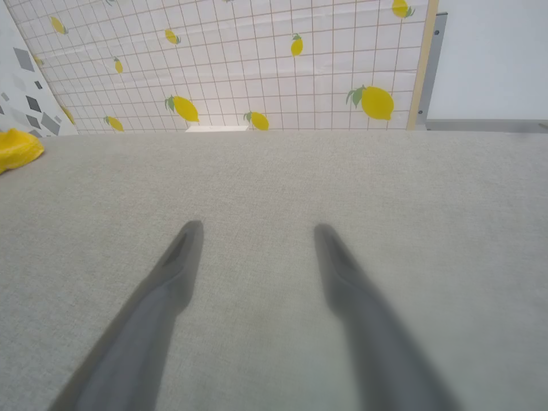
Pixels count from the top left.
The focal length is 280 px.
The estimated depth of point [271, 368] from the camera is 13.2 cm.
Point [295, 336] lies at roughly 14.3 cm from the camera.
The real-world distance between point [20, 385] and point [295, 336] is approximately 14.8 cm.
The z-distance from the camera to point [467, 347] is 13.3 cm.
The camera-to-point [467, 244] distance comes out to 17.7 cm.
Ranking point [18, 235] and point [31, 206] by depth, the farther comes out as point [31, 206].
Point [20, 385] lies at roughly 13.2 cm from the camera.
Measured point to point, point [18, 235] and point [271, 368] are 24.8 cm apart.
